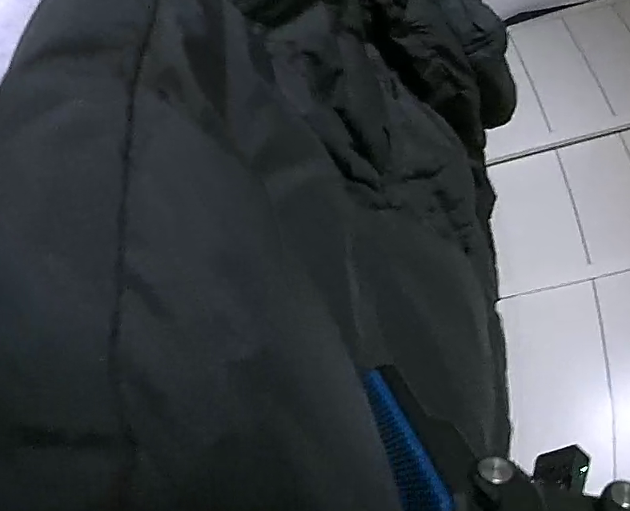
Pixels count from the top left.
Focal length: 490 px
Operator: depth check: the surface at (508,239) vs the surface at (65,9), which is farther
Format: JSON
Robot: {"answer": "surface at (508,239)"}
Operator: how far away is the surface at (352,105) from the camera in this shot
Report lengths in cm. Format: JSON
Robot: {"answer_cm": 21.3}
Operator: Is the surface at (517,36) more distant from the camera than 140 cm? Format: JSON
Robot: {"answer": true}
